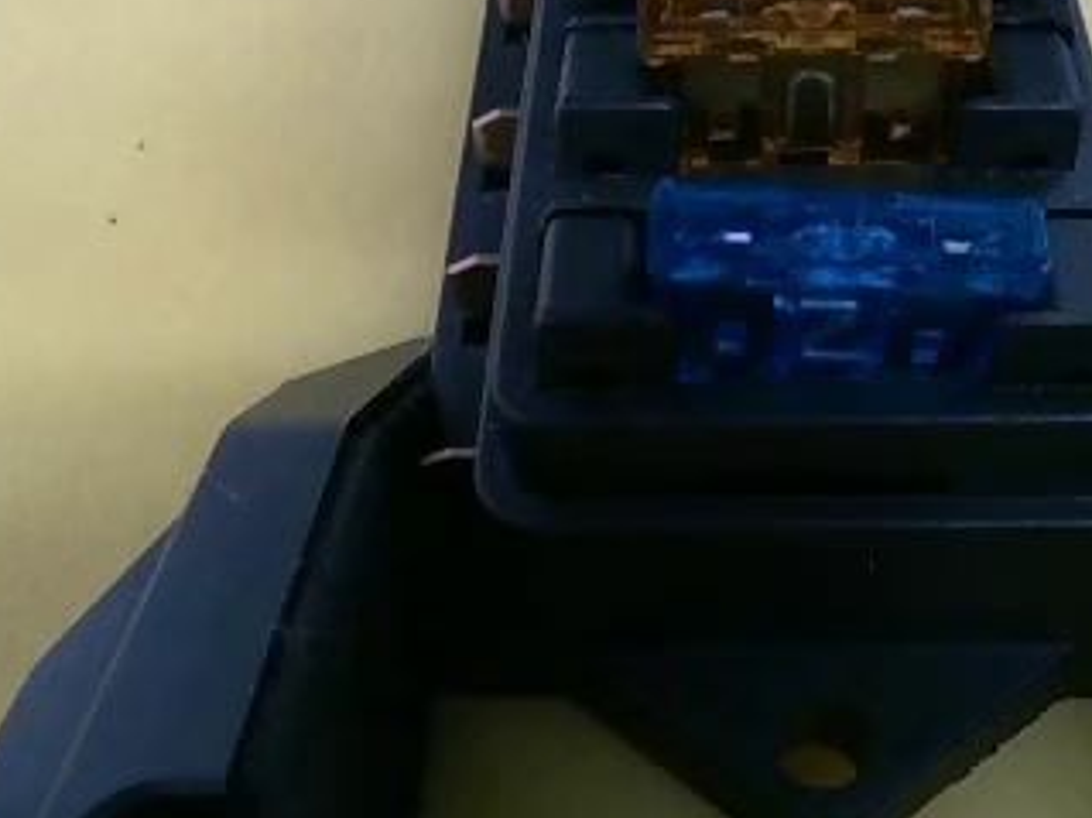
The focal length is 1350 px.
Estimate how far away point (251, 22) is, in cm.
13.7
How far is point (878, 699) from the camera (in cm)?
7.6
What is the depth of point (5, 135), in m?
0.13
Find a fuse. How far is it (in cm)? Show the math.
Location: (782, 282)
Edges: (652, 278), (1049, 278)
Span in the image = 1049 - 652 = 397 px
True span ≈ 2.1 cm
Distance from the camera = focal length · true span / span in the image = 1350 · 2.1 / 397 = 7.1 cm
